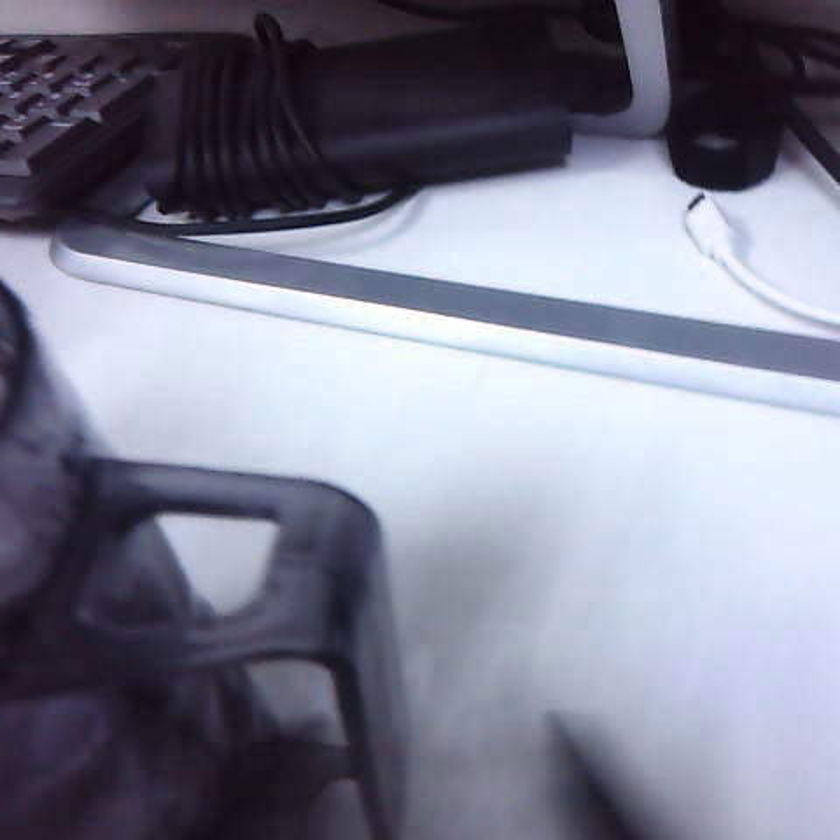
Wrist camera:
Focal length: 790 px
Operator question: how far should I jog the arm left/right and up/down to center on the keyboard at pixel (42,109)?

left: 0.167 m; up: 0.026 m

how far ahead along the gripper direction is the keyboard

0.240 m

